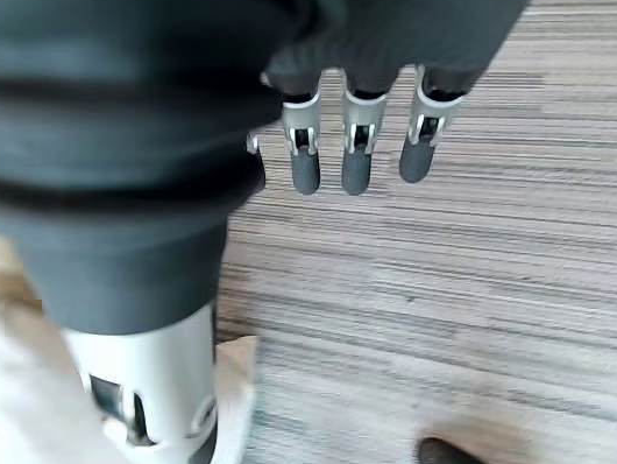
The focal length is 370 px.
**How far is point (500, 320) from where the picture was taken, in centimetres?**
about 61.1 centimetres

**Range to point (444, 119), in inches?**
about 5.7 inches

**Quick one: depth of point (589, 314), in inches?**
about 23.2 inches

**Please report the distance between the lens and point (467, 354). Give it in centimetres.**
about 60.2 centimetres

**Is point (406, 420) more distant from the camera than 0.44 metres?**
yes

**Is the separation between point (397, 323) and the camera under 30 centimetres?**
no

